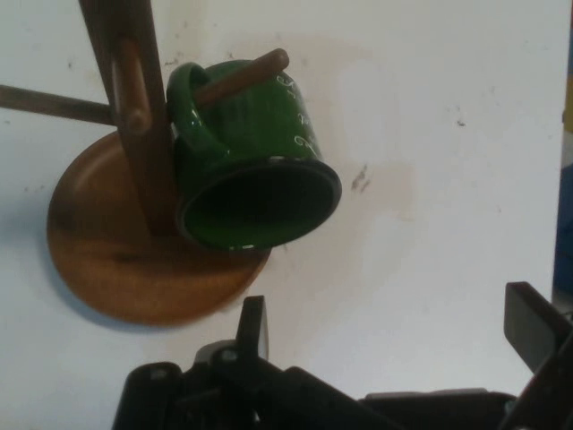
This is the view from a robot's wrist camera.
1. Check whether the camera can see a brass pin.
nope
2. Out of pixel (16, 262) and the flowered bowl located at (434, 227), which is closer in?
not visible
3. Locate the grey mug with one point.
not in this picture
